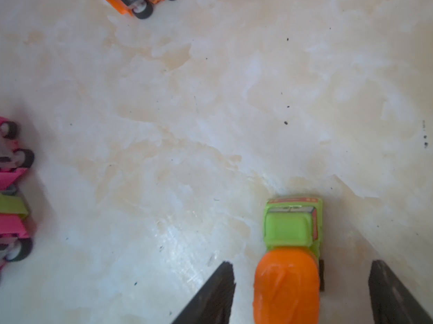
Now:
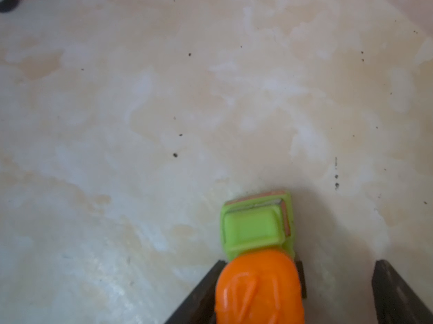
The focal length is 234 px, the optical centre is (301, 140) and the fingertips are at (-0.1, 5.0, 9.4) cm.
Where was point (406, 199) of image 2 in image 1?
out of view
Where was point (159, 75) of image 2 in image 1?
[265, 58]
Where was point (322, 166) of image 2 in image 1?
[411, 128]
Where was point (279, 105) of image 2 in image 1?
[368, 77]
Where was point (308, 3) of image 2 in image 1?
out of view
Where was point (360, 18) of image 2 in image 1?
out of view
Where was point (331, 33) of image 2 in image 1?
[411, 7]
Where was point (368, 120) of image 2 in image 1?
out of view
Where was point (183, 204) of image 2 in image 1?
[297, 160]
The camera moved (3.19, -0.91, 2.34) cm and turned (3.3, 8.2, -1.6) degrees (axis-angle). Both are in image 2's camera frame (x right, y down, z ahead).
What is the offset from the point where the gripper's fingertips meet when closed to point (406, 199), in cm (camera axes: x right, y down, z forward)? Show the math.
In image 1: out of view, so can't triangulate
Depth by eye ≈ 11.2 cm
Right of the camera ≈ 5.0 cm
Down from the camera ≈ 2.6 cm
From the fingertips = (right, down, depth) - fingertips = (5.0, 2.6, 11.2) - (-0.1, 5.0, 9.4) = (5.1, -2.4, 1.8) cm
If I closed now, would that point be between the fingertips? no
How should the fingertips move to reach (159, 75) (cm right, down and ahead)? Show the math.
In image 1: (265, 58)
Lens distortion: small
With the camera's turn undone = (265, 58) rotated by (-3.3, -8.2, 1.6) degrees = (233, 69)
Shift in x = 233 - 159 = 74 px
Pixels from centre = 233 - 301 = -68 px
Depth = (focal length · move right - pixels from centre · move ahead) / shift = (234 · 3.19 - (-68) · 2.34) / 74 = (746.46 - (-159.12)) / 74 = 905.58 / 74 = 12.2 cm
Right of the camera ≈ -7.5 cm
Down from the camera ≈ -3.2 cm
From the fingertips = (right, down, depth) - fingertips = (-7.5, -3.2, 12.2) - (-0.1, 5.0, 9.4) = (-7.4, -8.2, 2.8) cm
If I closed now, would that point be between the fingertips? no
